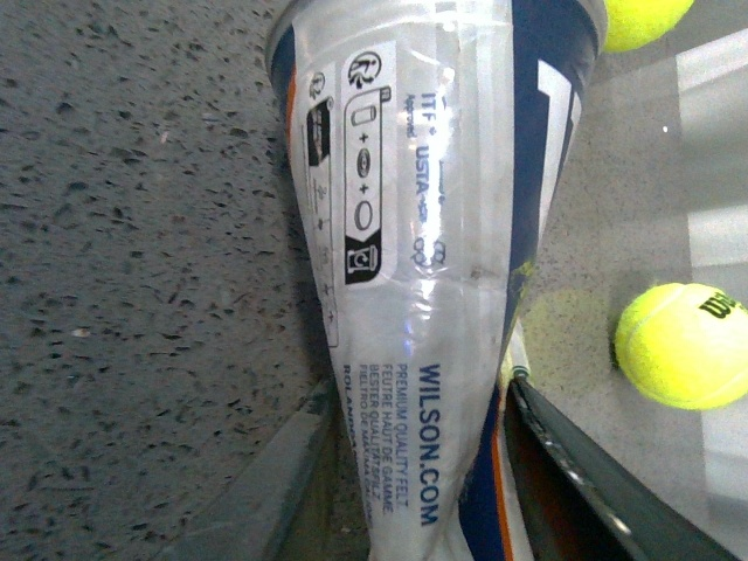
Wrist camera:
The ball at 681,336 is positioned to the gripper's right.
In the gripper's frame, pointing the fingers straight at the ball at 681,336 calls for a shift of 5.6 inches right and 2.5 inches down.
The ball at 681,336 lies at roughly 8.8 inches from the camera.
